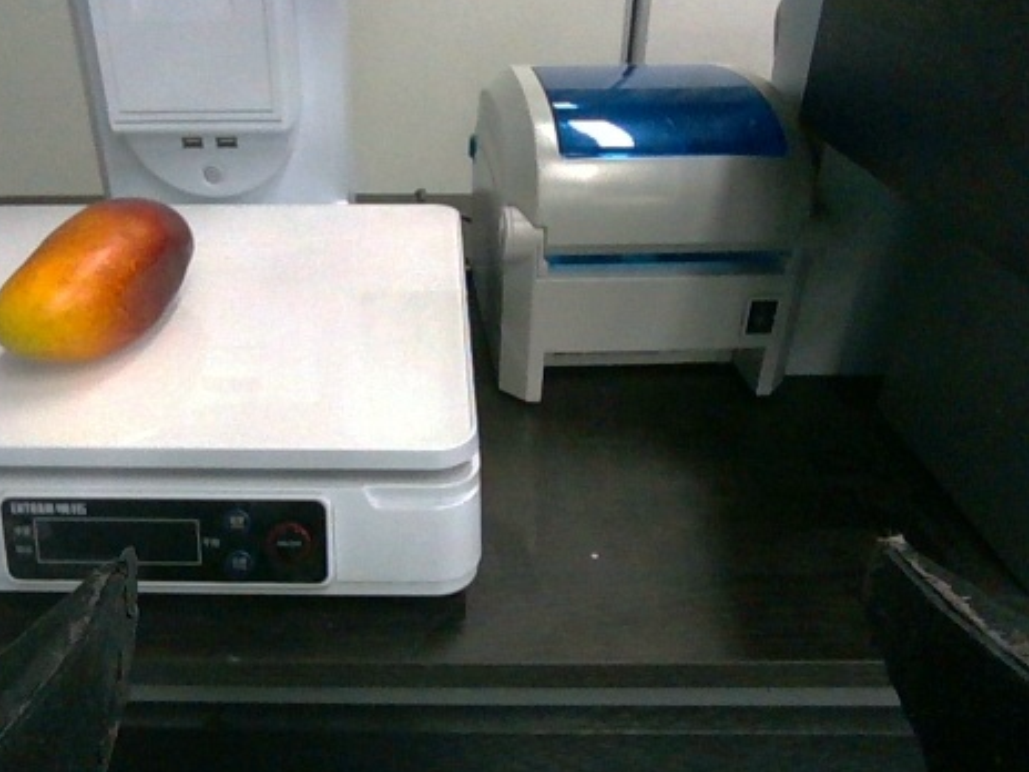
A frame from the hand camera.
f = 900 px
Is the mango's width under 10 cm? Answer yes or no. Yes.
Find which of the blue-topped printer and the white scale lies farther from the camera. The blue-topped printer.
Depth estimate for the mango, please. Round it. 38 cm.
